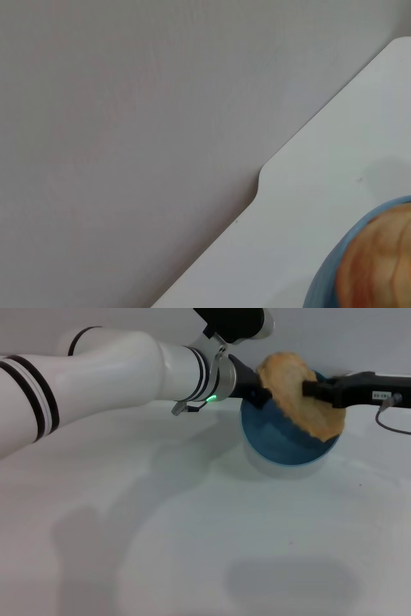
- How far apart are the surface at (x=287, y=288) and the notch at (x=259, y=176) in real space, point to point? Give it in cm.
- around 14.1 cm
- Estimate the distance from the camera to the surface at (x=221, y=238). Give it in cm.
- around 39.3 cm
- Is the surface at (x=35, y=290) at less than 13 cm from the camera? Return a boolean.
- false
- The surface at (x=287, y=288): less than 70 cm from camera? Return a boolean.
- true
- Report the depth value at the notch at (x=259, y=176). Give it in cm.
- around 44.9 cm
